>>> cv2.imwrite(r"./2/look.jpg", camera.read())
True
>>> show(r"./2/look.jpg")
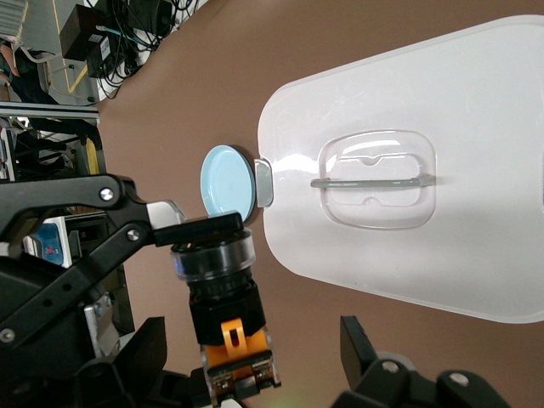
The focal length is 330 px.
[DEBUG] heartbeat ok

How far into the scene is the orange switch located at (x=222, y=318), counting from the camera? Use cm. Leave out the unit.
12.8

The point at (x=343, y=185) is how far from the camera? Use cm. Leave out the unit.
34.6

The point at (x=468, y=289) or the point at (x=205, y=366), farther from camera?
point at (x=468, y=289)

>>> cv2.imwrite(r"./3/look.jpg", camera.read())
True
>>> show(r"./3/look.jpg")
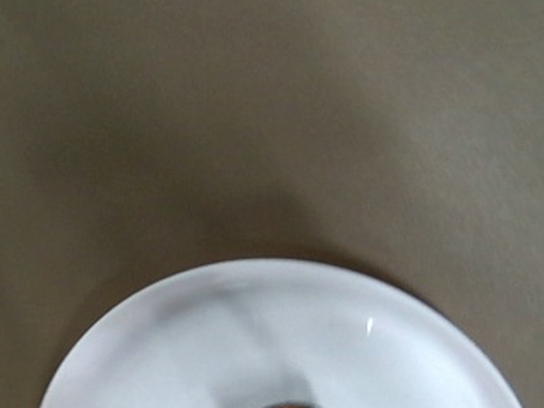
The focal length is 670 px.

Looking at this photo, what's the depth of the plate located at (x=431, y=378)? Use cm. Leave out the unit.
22.5

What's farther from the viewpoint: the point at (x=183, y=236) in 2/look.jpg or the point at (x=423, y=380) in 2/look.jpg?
point at (x=183, y=236) in 2/look.jpg

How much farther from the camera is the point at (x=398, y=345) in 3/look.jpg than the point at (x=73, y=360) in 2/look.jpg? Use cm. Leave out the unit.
10.0

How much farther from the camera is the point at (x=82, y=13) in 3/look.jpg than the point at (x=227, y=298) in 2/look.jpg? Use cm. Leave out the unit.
10.7

